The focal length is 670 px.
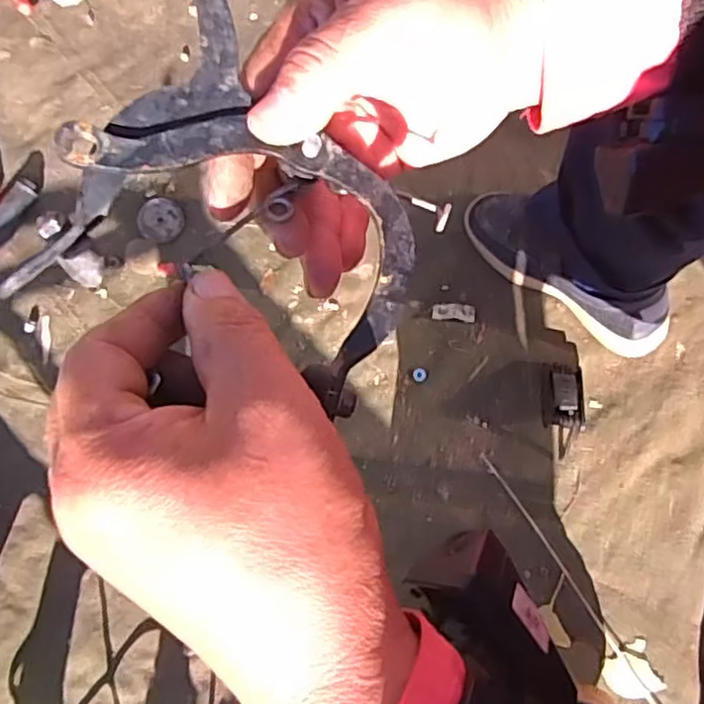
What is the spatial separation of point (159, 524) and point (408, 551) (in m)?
0.612

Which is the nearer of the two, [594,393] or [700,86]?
[700,86]

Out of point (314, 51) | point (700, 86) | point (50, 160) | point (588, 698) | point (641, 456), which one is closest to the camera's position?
point (314, 51)

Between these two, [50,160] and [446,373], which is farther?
[50,160]

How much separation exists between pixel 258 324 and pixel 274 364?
1.8 cm

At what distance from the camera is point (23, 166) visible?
37.41 inches

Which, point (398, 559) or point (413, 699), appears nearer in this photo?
point (413, 699)

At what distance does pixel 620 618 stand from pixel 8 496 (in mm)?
729

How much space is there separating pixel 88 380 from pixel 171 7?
933 mm

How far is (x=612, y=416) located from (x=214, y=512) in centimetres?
67.3

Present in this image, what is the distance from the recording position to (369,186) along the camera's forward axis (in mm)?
238

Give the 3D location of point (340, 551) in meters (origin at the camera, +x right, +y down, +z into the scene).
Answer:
(-0.003, 0.053, 0.175)

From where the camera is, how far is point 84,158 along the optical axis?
214 millimetres

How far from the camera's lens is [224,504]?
0.169 metres

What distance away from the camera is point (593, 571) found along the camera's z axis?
719 mm

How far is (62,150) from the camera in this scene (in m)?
0.213

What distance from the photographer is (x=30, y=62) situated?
982 millimetres

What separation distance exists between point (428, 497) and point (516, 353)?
0.654 ft

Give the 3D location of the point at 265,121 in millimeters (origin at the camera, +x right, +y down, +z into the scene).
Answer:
(-27, -74, 223)

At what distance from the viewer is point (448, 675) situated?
7.11 inches

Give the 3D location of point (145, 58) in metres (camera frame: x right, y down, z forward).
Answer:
(-0.281, -0.401, 0.965)

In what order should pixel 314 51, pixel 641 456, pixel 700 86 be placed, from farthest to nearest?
pixel 641 456 → pixel 700 86 → pixel 314 51

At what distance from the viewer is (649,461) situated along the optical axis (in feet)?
2.394
